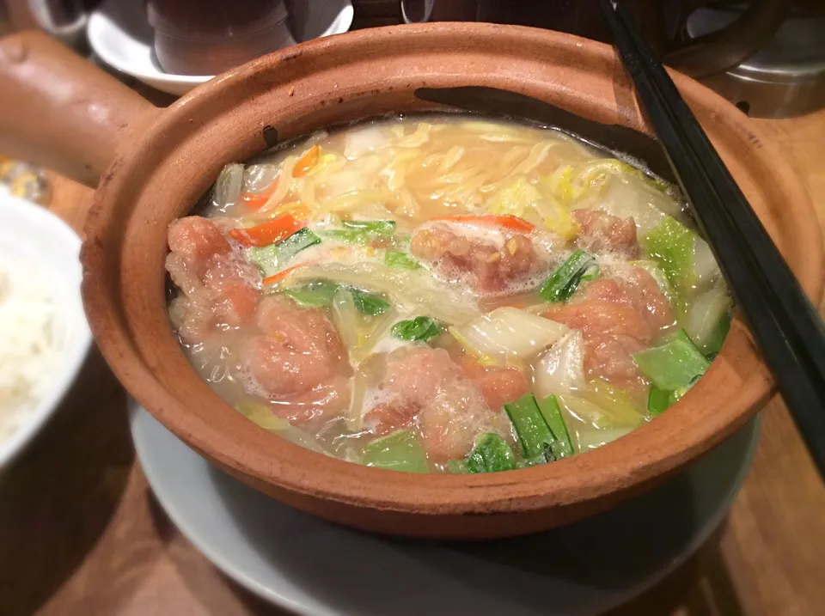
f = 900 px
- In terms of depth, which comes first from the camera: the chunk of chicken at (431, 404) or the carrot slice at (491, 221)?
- The chunk of chicken
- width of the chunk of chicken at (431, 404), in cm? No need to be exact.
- 3 centimetres
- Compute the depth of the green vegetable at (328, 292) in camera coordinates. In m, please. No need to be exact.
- 0.31 metres
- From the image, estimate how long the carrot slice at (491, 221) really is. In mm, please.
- 37 millimetres
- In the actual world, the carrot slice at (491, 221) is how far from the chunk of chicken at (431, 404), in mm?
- 90 millimetres
